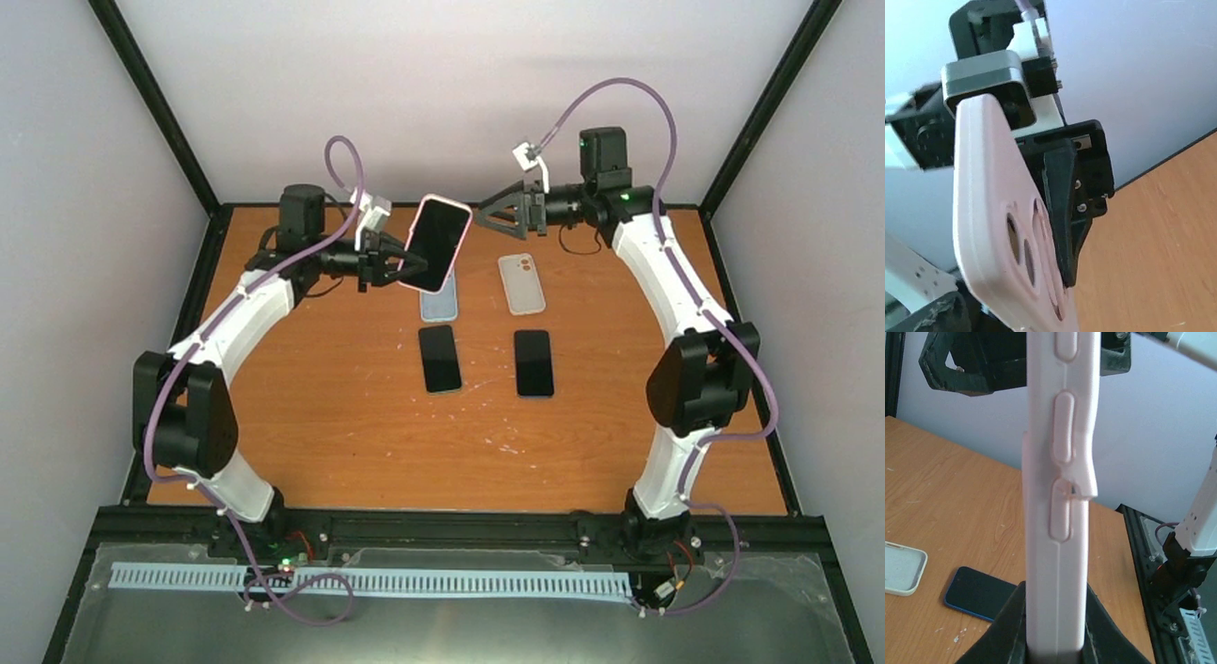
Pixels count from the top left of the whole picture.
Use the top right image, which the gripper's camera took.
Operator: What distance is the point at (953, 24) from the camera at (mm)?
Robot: 282 millimeters
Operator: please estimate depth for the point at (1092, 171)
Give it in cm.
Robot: 25.4 centimeters
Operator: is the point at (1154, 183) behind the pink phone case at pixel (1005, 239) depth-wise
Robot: yep
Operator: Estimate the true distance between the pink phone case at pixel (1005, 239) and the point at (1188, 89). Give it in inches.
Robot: 27.9 inches
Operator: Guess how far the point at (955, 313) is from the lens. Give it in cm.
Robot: 9.1 centimeters
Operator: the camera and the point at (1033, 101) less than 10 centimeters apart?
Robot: nope
